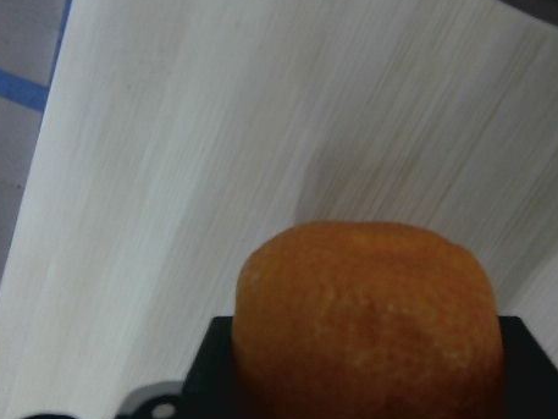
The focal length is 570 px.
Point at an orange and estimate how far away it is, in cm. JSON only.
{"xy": [368, 326], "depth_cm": 12.1}
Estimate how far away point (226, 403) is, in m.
0.124
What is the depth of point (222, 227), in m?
0.194
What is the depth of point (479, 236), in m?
0.185
